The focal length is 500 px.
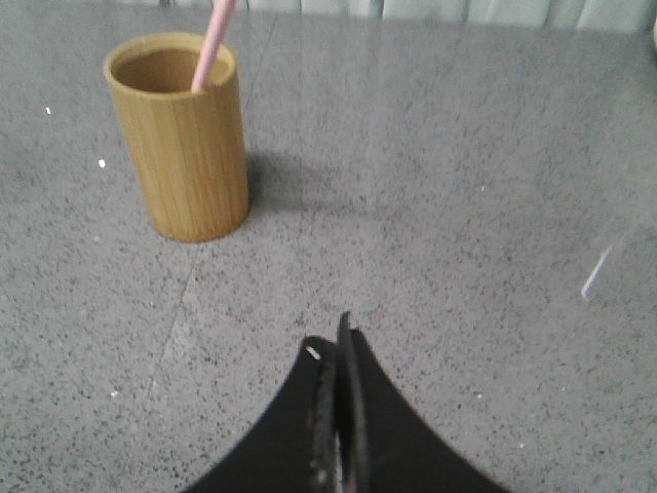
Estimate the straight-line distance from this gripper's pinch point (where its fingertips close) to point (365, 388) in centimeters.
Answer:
3.0

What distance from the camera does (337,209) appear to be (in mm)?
420

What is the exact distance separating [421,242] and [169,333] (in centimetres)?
19.7

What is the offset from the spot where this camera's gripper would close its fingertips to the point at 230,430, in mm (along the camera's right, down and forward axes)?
(-58, 81, 176)

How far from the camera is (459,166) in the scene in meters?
0.46

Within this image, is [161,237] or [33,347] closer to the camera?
[33,347]

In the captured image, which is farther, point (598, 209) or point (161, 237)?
point (598, 209)

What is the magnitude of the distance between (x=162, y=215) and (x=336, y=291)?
0.456ft

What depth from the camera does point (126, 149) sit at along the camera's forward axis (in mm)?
466

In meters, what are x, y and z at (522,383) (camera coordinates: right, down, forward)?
(0.123, 0.093, 0.319)

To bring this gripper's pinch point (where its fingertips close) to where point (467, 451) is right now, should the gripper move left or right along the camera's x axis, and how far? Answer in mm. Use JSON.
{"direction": "right", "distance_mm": 78}

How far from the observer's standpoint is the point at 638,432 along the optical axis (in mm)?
299

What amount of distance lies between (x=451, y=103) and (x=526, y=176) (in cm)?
12.7

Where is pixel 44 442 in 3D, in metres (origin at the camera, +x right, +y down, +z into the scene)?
(-0.157, 0.116, 0.286)

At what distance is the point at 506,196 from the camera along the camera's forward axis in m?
0.44

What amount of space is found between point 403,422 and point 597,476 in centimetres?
26.9

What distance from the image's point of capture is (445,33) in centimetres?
64.6

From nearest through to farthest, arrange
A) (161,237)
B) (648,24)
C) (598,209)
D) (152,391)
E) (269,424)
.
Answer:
(269,424), (152,391), (161,237), (598,209), (648,24)

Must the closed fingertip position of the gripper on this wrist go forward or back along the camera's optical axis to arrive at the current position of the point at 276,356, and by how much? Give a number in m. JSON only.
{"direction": "forward", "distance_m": 0.209}

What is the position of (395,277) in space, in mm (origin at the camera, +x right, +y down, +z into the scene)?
(52, 32, 373)

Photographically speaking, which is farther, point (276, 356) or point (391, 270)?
point (391, 270)

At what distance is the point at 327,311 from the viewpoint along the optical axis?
351mm

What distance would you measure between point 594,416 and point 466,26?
521 mm

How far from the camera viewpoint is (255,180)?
1.450ft

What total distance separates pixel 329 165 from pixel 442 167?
0.10m

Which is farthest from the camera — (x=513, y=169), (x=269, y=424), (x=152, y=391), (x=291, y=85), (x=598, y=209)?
(x=291, y=85)

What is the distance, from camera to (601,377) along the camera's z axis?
32.3 centimetres
